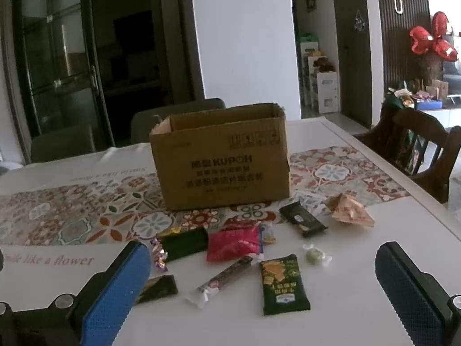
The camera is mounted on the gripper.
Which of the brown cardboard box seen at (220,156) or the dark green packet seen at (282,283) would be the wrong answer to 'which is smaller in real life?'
The brown cardboard box.
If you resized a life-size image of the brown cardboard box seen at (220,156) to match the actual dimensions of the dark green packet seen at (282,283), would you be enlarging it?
No.
